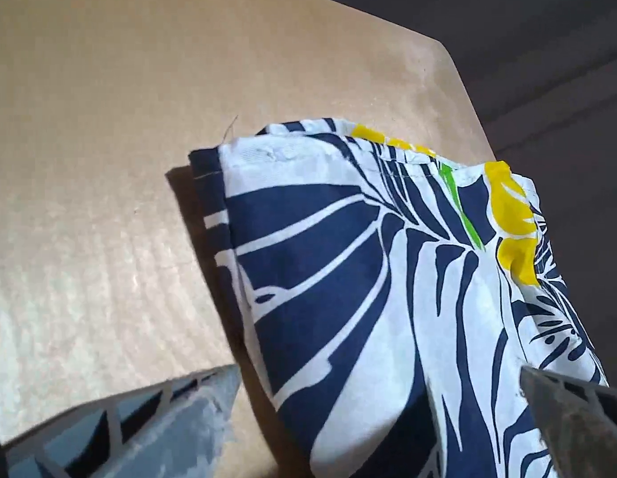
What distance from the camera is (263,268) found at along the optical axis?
0.382ft

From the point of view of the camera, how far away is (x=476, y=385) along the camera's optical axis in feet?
0.570

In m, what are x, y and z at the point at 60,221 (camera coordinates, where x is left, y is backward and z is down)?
(0.060, -0.107, -0.004)

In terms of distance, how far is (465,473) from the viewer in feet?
0.423

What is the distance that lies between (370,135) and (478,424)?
133mm

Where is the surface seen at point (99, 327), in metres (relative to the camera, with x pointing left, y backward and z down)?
(0.050, -0.105, 0.021)

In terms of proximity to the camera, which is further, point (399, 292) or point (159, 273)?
point (399, 292)

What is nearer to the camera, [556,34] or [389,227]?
[389,227]

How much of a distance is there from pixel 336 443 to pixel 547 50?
0.895 m

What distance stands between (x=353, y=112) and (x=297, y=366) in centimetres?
14.9

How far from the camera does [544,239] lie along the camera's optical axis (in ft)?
0.998

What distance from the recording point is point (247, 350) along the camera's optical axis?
130mm

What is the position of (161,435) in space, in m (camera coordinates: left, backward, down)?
(0.028, -0.081, 0.036)

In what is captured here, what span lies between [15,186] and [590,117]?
906 mm

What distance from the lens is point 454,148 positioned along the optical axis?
1.020 feet

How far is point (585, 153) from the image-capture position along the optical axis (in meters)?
0.763

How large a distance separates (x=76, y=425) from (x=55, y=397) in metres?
0.023

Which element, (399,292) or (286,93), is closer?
(399,292)

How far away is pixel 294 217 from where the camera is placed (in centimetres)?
12.0

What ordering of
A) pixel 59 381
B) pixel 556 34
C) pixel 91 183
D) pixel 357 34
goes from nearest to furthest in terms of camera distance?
pixel 59 381 < pixel 91 183 < pixel 357 34 < pixel 556 34

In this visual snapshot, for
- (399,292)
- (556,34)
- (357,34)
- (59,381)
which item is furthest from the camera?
(556,34)

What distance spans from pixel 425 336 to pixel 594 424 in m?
0.081

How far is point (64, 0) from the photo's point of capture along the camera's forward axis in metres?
0.125
